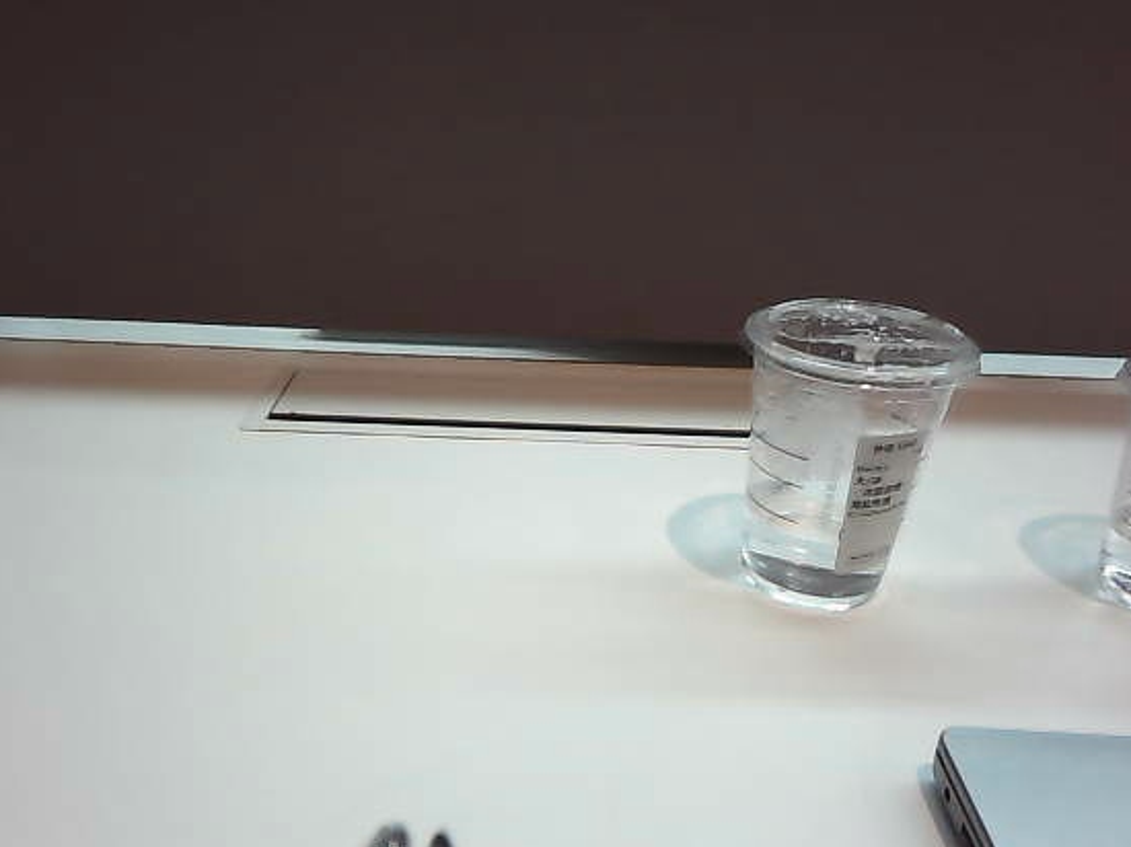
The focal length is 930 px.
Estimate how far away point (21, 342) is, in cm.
74.3
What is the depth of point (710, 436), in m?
0.614
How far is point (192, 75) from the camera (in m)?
0.630
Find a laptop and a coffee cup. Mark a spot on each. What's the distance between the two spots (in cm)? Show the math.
Laptop: pixel (1055, 841), depth ≈ 28.8 cm
Coffee cup: pixel (850, 463), depth ≈ 38.8 cm
Offset across the image ≈ 12.3 cm
Depth offset = 38.8 - 28.8 = 10.0 cm
Distance = √(offset across the image² + depth offset²) = √(12.3² + 10.0²) = 15.9 cm
